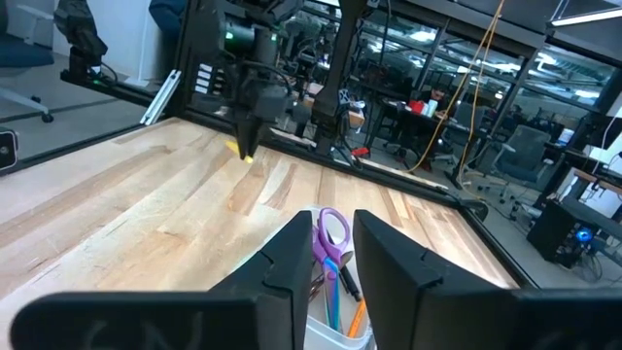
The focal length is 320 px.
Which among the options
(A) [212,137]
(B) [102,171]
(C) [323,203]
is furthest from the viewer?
(A) [212,137]

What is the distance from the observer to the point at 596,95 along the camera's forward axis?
4020mm

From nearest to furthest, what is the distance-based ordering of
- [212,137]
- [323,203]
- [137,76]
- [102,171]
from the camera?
[102,171]
[323,203]
[212,137]
[137,76]

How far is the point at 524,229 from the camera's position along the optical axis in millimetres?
3366

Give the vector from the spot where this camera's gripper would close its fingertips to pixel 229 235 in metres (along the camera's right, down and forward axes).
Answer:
(-0.110, 0.058, 0.281)

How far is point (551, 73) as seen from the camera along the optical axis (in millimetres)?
4012

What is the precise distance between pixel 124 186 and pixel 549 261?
11.407 ft

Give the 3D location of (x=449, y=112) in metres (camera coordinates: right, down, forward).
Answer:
(1.768, -0.777, 3.989)

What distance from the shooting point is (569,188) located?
3.31 meters

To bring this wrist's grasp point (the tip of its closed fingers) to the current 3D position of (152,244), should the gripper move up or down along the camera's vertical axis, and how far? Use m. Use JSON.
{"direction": "down", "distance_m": 0.056}

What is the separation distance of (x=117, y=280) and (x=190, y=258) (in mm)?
71

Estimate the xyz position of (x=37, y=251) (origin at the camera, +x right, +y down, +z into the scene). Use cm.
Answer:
(-24.5, 7.0, 28.1)

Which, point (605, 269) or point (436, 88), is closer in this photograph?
point (605, 269)

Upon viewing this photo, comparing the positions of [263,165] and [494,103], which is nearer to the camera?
[263,165]

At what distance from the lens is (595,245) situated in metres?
2.70

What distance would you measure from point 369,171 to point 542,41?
4566 millimetres

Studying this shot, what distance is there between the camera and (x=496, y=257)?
0.56 m

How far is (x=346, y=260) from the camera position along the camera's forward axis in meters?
0.38

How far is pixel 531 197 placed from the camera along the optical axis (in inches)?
146.58

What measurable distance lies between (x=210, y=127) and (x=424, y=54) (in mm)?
4026

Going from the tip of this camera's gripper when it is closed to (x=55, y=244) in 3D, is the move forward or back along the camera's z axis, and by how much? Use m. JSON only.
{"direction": "forward", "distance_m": 0.184}

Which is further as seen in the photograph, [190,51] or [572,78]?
[572,78]

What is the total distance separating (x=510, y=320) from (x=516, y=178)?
429.4cm

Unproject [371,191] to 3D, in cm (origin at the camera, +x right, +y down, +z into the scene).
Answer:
(13.2, 3.7, 67.9)

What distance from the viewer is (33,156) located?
41.7 centimetres

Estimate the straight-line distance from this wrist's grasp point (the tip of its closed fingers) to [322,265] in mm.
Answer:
261

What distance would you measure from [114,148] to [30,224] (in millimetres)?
223
